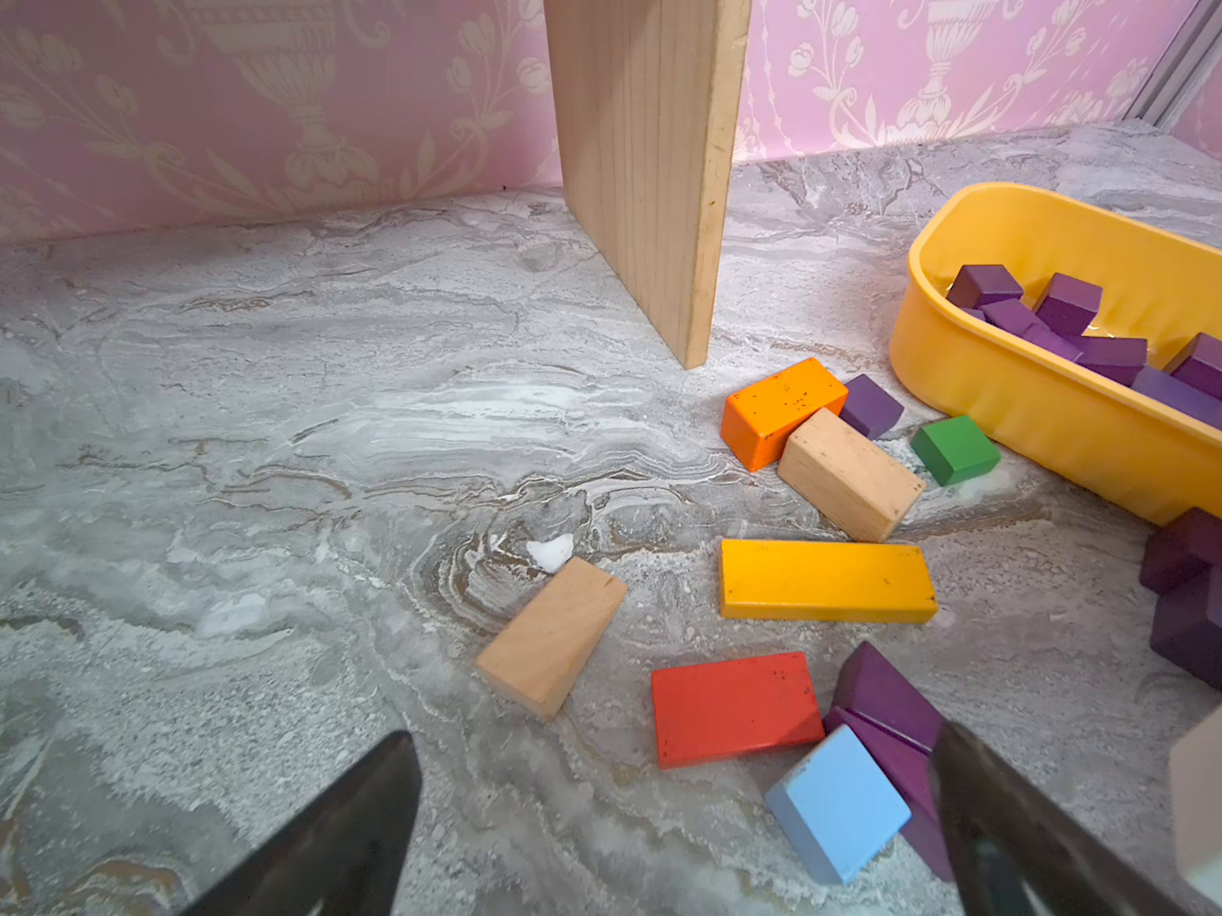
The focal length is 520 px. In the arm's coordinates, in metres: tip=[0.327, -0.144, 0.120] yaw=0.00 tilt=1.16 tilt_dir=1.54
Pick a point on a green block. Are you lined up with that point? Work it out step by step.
Green block: pixel (958, 455)
Spot straight below the gripper: (653, 825)
Offset right in the image ≈ 0.151 m
Offset up in the image ≈ 0.148 m
Image right, in the arm's axes = (cos(yaw), sin(yaw)) = (cos(0.00), sin(0.00)) = (1.000, 0.000)
Image up, in the arm's axes = (-sin(yaw), cos(yaw)) = (0.000, 1.000)
Move = offset right · image right + offset up · image up = 0.151 · (1.000, 0.000) + 0.148 · (0.000, 1.000) = (0.151, 0.148) m
Goal = tip + move = (0.327, -0.144) + (0.151, 0.148) = (0.478, 0.004) m
Length of the move = √(0.151² + 0.148²) = 0.211 m
Lined up (within 0.02 m)? 0.211 ≥ 0.02, so no
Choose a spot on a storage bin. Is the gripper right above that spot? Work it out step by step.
Storage bin: pixel (1185, 297)
Spot straight below the gripper: (653, 825)
Offset right in the image ≈ 0.312 m
Offset up in the image ≈ 0.247 m
Image right, in the arm's axes = (cos(yaw), sin(yaw)) = (cos(0.00), sin(0.00)) = (1.000, 0.000)
Image up, in the arm's axes = (-sin(yaw), cos(yaw)) = (0.000, 1.000)
Move = offset right · image right + offset up · image up = 0.312 · (1.000, 0.000) + 0.247 · (0.000, 1.000) = (0.312, 0.247) m
Goal = tip + move = (0.327, -0.144) + (0.312, 0.247) = (0.639, 0.103) m
Length of the move = √(0.312² + 0.247²) = 0.398 m
Lined up (within 0.02 m)? 0.398 ≥ 0.02, so no
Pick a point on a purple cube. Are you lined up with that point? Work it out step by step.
Purple cube: pixel (1210, 364)
Spot straight below the gripper: (653, 825)
Offset right in the image ≈ 0.308 m
Offset up in the image ≈ 0.202 m
Image right, in the arm's axes = (cos(yaw), sin(yaw)) = (cos(0.00), sin(0.00)) = (1.000, 0.000)
Image up, in the arm's axes = (-sin(yaw), cos(yaw)) = (0.000, 1.000)
Move = offset right · image right + offset up · image up = 0.308 · (1.000, 0.000) + 0.202 · (0.000, 1.000) = (0.308, 0.202) m
Goal = tip + move = (0.327, -0.144) + (0.308, 0.202) = (0.635, 0.058) m
Length of the move = √(0.308² + 0.202²) = 0.368 m
Lined up (within 0.02 m)? 0.368 ≥ 0.02, so no
